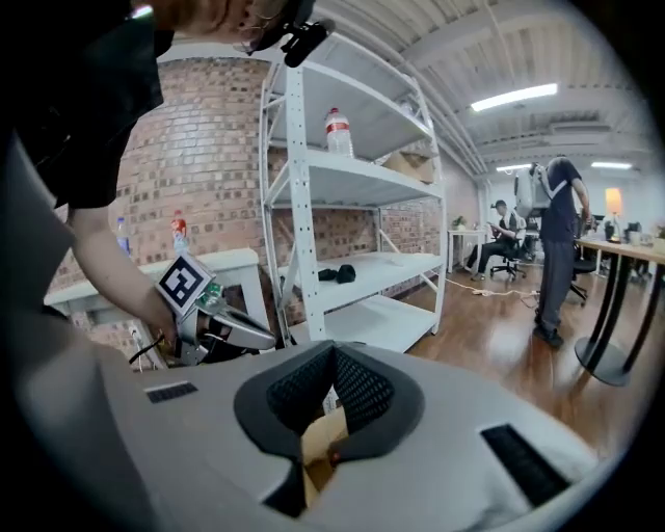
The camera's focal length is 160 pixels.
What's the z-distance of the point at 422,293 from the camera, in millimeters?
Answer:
1792 mm
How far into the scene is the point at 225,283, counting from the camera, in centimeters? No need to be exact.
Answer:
37 cm
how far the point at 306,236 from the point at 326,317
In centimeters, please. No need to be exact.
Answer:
88 cm
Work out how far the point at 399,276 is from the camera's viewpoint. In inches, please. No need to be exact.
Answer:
25 in
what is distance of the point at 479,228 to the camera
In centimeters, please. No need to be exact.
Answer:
202 cm
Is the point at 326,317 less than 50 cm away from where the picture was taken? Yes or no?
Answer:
no
